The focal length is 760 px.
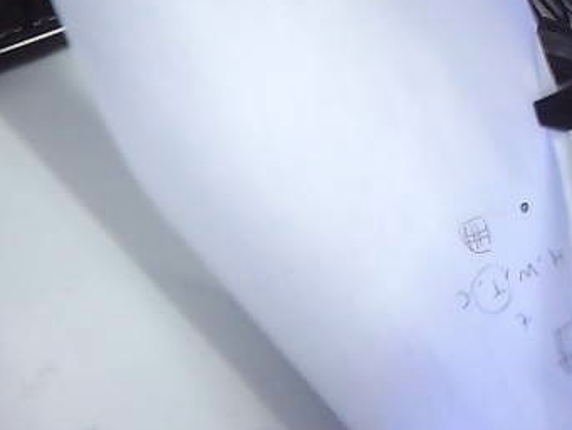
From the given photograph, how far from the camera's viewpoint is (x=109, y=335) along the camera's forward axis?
0.359 meters

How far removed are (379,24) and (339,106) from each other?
32 millimetres

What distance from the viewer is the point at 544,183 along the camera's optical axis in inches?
11.62

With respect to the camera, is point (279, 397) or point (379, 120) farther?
point (279, 397)

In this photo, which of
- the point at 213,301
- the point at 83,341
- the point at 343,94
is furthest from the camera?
the point at 213,301

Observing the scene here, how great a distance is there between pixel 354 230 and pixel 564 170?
85mm

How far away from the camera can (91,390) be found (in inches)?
13.42

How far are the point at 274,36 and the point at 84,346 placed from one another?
17.4cm

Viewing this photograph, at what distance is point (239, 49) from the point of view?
26.7cm

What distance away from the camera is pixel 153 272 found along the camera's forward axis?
1.270 ft

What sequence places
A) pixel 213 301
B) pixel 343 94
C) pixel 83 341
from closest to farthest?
pixel 343 94 → pixel 83 341 → pixel 213 301

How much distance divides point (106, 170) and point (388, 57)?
0.203 metres

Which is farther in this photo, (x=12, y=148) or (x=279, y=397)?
(x=12, y=148)

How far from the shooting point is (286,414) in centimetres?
36.5

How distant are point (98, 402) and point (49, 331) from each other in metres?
0.040

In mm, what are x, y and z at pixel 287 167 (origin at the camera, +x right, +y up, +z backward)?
(1, 18, -279)

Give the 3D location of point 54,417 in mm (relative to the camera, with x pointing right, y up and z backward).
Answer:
(-98, -85, -328)

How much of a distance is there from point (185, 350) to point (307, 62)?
0.163 meters

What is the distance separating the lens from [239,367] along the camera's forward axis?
372 mm

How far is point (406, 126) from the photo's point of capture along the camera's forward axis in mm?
278

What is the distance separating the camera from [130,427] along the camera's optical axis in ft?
1.104

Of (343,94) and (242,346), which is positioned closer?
(343,94)

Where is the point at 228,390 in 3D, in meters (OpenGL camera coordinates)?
(-0.027, -0.081, -0.362)
